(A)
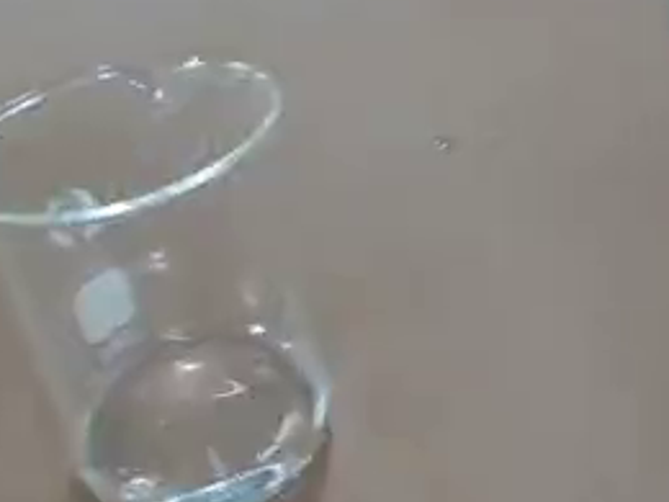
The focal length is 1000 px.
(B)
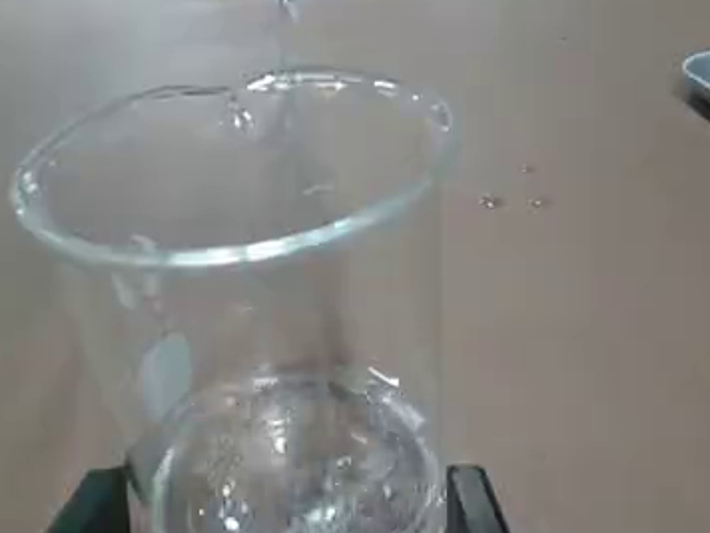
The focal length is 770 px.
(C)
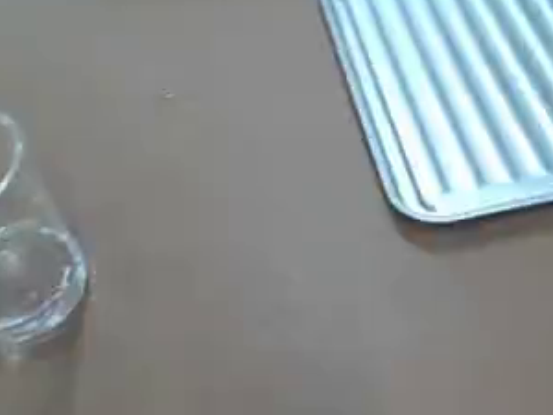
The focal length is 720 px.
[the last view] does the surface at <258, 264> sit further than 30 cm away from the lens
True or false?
True.
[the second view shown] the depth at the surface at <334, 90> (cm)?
Somewhere near 17.4 cm.
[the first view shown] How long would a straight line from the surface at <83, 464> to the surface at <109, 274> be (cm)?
It comes to 6.0 cm.
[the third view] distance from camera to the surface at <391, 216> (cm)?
Close to 39.1 cm.
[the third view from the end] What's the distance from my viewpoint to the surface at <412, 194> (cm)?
Around 37.5 cm.
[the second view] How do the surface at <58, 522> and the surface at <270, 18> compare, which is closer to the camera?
The surface at <58, 522>, it seems.
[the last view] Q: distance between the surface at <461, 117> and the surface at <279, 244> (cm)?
13.8 cm or so.
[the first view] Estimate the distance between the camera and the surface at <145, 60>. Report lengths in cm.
53.7 cm, roughly.
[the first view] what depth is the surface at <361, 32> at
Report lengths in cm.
51.8 cm or so.
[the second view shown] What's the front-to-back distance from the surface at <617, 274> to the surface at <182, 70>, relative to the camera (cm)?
Approximately 23.5 cm.
